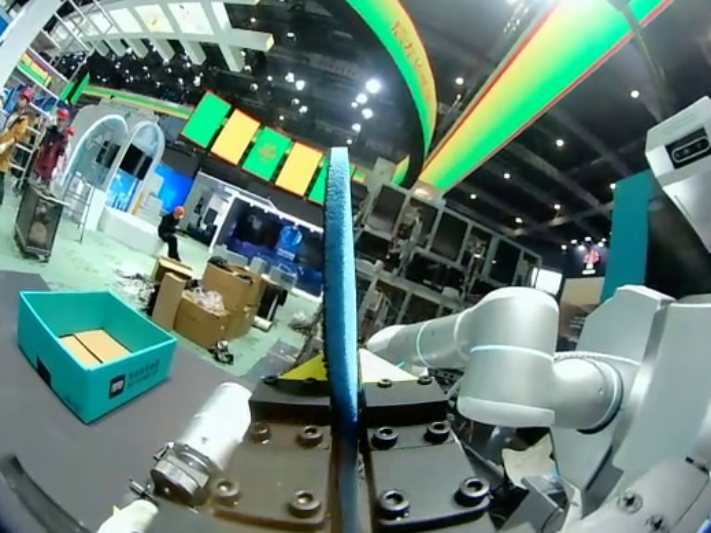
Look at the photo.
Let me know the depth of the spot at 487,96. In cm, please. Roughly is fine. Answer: Somewhere near 362 cm.
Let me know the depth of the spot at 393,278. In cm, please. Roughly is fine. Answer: 233 cm, roughly.
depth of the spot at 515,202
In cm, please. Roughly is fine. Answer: That's 688 cm.
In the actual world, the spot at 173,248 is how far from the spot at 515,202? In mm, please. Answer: 8144 mm
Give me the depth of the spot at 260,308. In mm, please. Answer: 4330 mm, roughly.
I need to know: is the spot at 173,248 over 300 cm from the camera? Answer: yes
